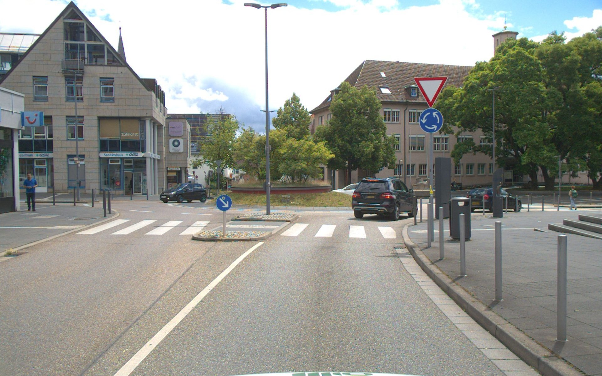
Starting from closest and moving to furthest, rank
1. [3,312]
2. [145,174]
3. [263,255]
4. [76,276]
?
[3,312] < [76,276] < [263,255] < [145,174]

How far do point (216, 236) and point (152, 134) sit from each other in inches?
1541

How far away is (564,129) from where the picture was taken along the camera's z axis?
5045 cm

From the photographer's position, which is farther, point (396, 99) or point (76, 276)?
point (396, 99)

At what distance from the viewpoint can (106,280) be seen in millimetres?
8125

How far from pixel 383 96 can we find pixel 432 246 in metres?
58.8

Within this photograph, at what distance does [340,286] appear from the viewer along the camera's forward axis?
25.5 feet

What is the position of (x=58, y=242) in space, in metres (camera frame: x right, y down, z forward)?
(-6.43, 1.42, 13.15)

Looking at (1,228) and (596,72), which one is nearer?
(1,228)

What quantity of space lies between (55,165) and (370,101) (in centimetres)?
3243

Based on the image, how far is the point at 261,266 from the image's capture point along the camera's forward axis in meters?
9.23

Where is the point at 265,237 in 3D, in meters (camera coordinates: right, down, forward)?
(-1.06, 1.33, 13.35)

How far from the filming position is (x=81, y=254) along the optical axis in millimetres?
11016

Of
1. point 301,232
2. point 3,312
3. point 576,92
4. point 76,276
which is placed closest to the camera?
point 3,312

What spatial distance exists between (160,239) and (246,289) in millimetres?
6697

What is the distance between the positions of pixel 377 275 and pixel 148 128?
1666 inches

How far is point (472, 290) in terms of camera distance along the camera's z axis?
6795mm

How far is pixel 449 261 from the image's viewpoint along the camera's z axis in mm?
9110

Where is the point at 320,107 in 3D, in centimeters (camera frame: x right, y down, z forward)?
(223, -1117, 7598)

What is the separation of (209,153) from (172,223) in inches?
1754

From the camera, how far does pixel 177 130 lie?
59.4 m

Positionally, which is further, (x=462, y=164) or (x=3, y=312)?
(x=462, y=164)

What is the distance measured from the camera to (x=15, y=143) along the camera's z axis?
74.0ft
